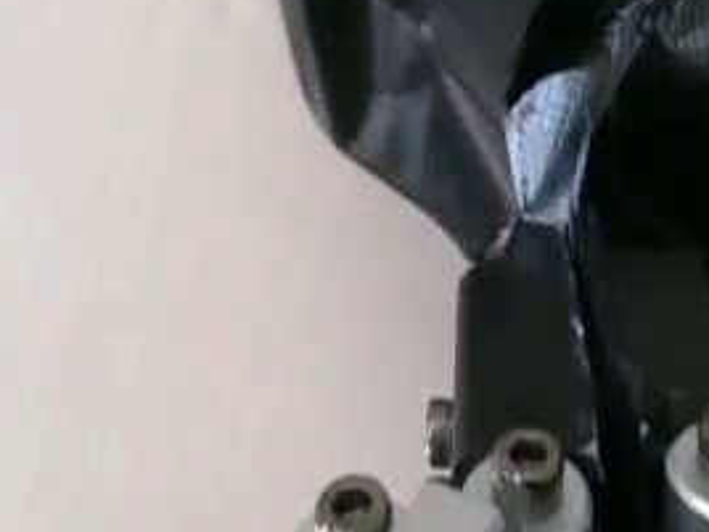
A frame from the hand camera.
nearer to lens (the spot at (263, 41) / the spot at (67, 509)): spot at (263, 41)
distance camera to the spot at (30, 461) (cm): 28
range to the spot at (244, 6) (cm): 20
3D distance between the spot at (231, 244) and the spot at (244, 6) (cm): 5
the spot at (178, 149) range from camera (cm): 22
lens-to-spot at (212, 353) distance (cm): 24
